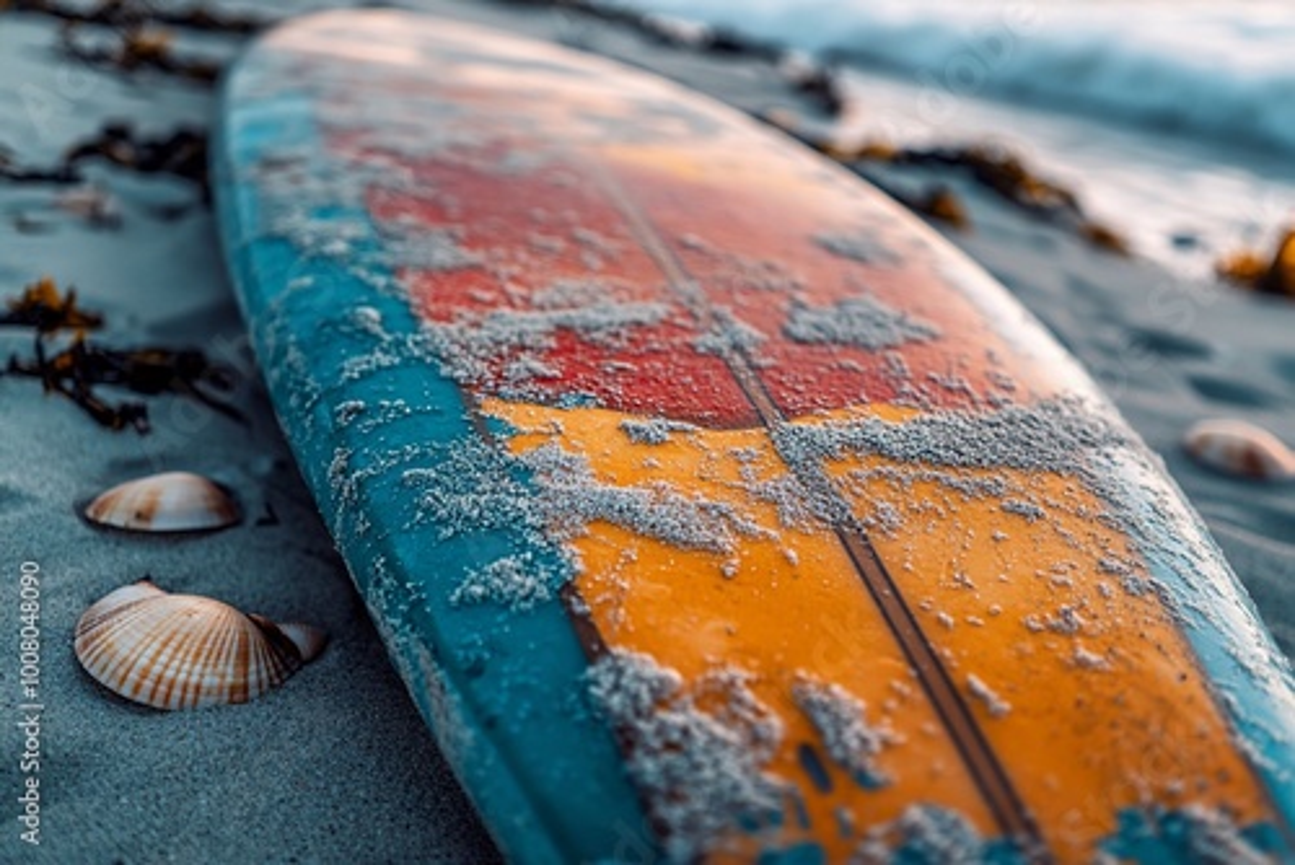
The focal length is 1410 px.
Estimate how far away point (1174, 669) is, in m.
0.50
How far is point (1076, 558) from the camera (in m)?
0.55
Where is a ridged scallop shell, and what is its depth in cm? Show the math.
Location: (187, 648)
Endpoints: (76, 638), (314, 656)
Apparent size = √((314 − 76)² + (656 − 638)²) = 239 px
Real size ≈ 9.2 cm
Distance from the camera = focal length × real size ÷ apparent size = 1410 × 9.2 ÷ 239 = 54.3 cm
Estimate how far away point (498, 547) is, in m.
0.52
